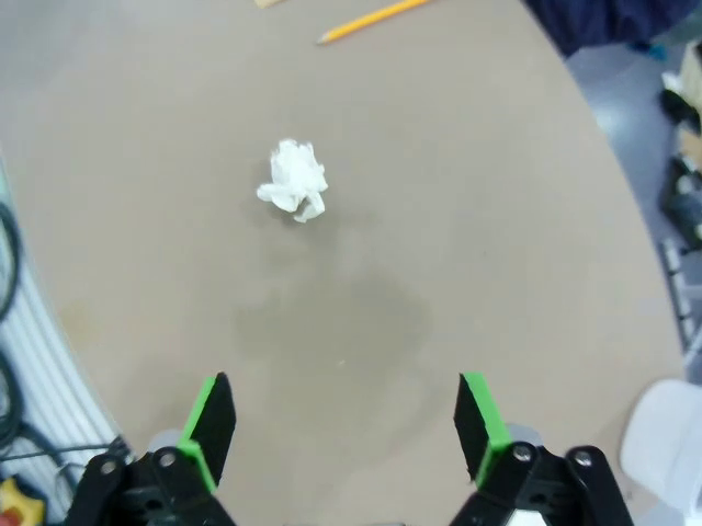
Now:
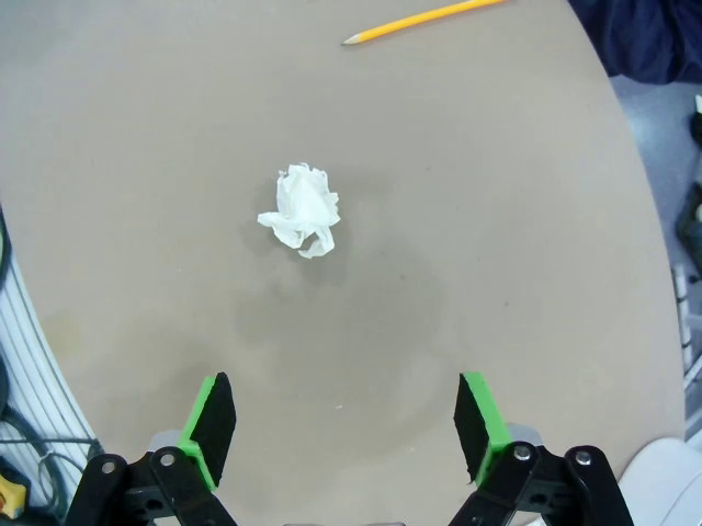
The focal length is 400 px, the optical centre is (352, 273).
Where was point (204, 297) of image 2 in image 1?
[212, 268]
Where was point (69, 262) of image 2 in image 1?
[85, 252]
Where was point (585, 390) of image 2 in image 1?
[574, 330]
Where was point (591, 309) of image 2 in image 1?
[567, 252]
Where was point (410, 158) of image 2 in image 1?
[383, 130]
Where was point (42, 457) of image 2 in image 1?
[58, 469]
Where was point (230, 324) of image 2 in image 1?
[237, 291]
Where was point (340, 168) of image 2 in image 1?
[324, 144]
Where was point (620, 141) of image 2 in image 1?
[571, 101]
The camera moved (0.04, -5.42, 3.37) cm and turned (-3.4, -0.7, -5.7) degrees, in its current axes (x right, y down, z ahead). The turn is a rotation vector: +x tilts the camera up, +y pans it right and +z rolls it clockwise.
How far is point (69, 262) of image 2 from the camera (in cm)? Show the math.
In image 1: (85, 252)
Lens distortion: too large to triangulate
Depth by eye ≈ 28.4 cm
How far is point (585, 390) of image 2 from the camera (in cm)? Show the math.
In image 1: (574, 330)
Lens distortion: too large to triangulate
Depth by eye ≈ 33.0 cm
